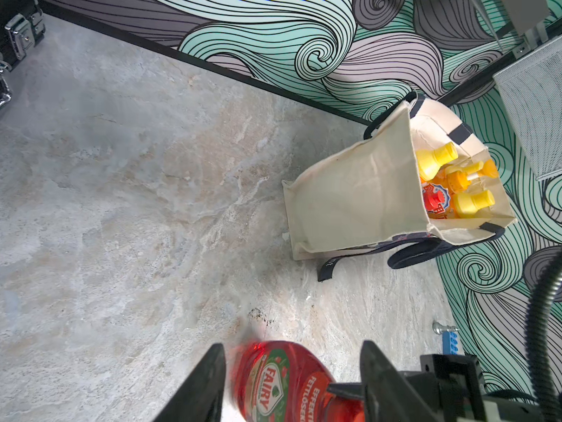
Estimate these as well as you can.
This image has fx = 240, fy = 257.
the red bottle seen at (277, 376) z-depth:
10.2 inches
3D distance between the red bottle seen at (277, 376) and the surface at (195, 206):
9.6 inches
the surface at (172, 71) depth estimate:
16.5 inches
proximity winner the surface at (464, 254) vs the surface at (170, 276):
The surface at (170, 276)
